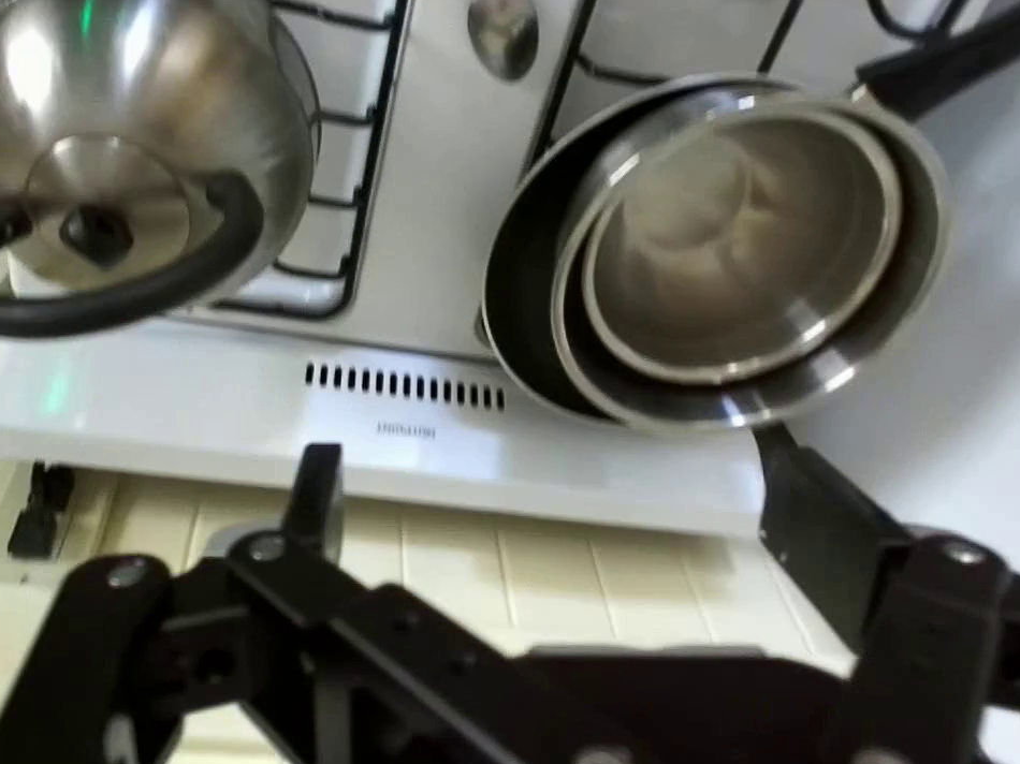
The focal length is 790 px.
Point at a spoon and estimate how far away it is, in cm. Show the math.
Pixel: (503, 34)
Edges: (469, 40), (538, 40)
Apparent size = 538 − 469 = 69 px
Actual size ≈ 4.1 cm
Depth = focal length × actual size ÷ apparent size = 790 × 4.1 ÷ 69 = 46.9 cm
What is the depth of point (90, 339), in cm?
58.7
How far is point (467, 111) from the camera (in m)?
0.510
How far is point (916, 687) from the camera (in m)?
0.082
